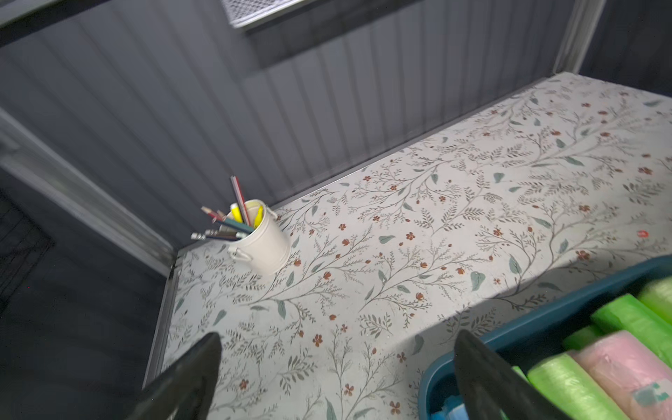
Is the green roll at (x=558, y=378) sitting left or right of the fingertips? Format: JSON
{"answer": "right"}
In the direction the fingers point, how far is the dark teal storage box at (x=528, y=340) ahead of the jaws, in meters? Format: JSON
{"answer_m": 0.122}
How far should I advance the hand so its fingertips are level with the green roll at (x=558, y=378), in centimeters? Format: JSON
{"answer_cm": 6.0}
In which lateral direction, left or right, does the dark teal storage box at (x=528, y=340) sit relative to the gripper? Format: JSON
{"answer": "right"}
